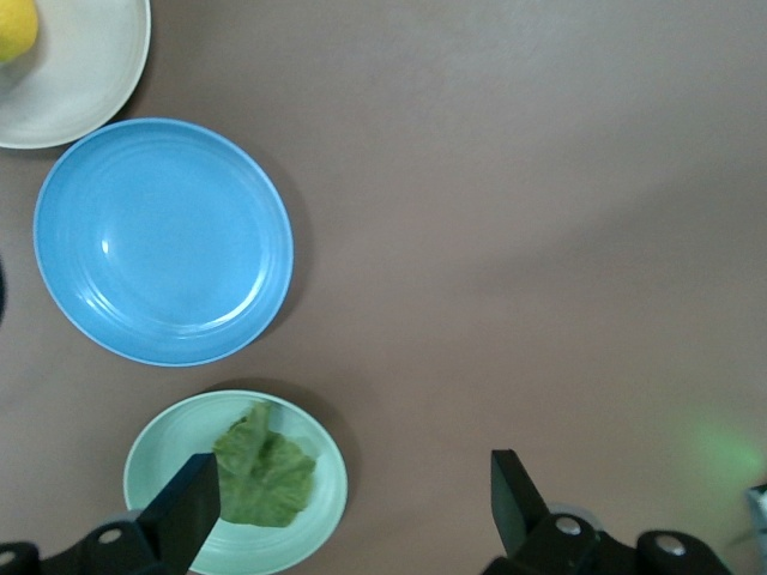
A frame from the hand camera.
Could a parallel gripper set to 40 centimeters close around the blue plate?

Yes

What distance separates the lettuce from the camera (cm)? Roughly is fine.

43 centimeters

How far does the camera sit from the blue plate (cm)? Roughly is fine.

38 centimeters

